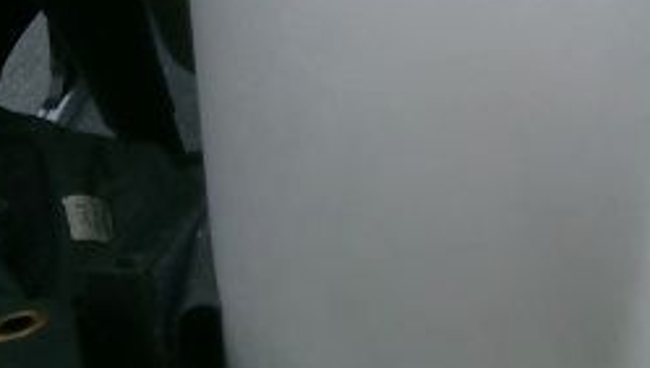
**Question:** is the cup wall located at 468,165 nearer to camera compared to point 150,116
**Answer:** Yes

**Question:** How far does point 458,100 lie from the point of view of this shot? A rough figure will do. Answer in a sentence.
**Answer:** From where the picture was taken, point 458,100 is about 5 cm away.

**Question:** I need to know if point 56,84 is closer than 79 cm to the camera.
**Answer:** No

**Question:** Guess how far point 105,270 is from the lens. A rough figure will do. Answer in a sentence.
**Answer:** The camera sees point 105,270 at a depth of 7 cm.

